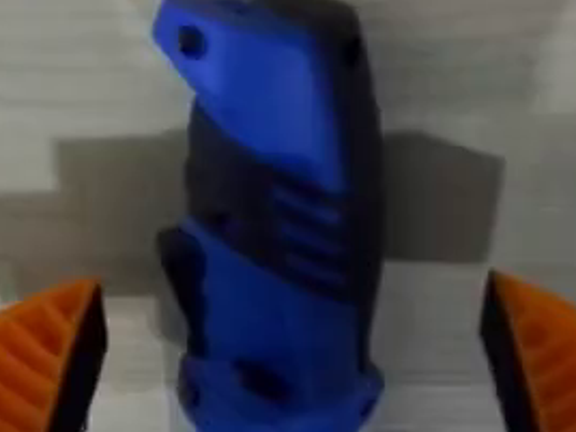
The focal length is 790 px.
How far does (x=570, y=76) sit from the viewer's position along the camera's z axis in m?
0.20

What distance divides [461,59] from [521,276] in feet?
0.23

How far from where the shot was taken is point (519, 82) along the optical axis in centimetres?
20.5

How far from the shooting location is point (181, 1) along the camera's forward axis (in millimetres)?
164

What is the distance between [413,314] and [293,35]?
0.357ft

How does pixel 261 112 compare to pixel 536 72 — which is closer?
pixel 261 112

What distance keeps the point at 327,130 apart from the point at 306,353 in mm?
57

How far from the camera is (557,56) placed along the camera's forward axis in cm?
20.3

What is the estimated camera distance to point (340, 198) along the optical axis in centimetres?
17.7

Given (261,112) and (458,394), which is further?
(458,394)

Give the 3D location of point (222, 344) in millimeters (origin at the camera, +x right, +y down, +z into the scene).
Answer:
(-16, 32, 193)

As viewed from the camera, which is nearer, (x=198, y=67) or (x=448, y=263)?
(x=198, y=67)

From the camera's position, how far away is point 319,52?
0.16m

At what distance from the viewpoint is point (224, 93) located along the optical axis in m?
0.16

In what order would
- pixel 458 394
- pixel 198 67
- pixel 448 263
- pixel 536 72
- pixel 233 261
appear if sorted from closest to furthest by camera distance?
1. pixel 198 67
2. pixel 233 261
3. pixel 536 72
4. pixel 448 263
5. pixel 458 394

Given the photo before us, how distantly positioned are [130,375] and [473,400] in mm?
112

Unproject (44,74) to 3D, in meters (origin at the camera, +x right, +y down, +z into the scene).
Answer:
(-0.060, -0.035, 0.194)

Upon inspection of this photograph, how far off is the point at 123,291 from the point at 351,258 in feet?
0.25

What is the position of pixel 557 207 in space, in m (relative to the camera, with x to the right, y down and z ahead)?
(0.076, -0.002, 0.223)

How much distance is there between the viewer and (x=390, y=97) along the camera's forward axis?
0.669ft

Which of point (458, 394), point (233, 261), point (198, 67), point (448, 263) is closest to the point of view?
point (198, 67)

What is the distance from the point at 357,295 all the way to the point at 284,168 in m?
0.04

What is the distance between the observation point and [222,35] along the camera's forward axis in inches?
6.23
